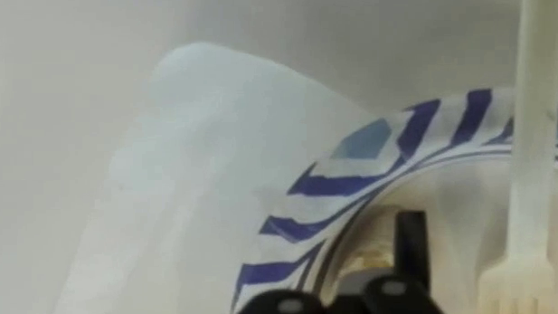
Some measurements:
Tell me the distance between point (231, 99) and the white plastic fork at pixel (543, 42). In cm, please.
That's roughly 8.9 centimeters.
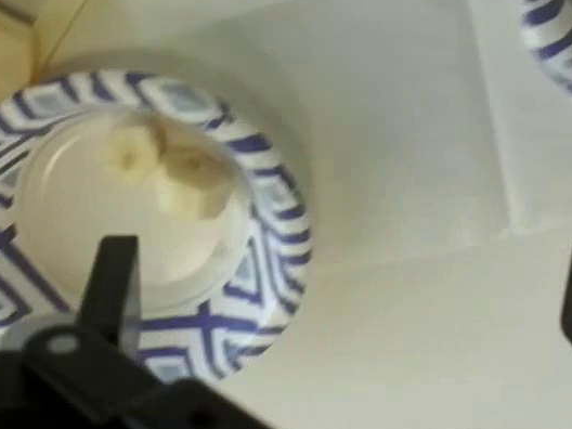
Tell me the distance between point (137, 216) and the matching bowl at pixel (275, 218). In cm, please.
That's roughly 7.1 centimeters.
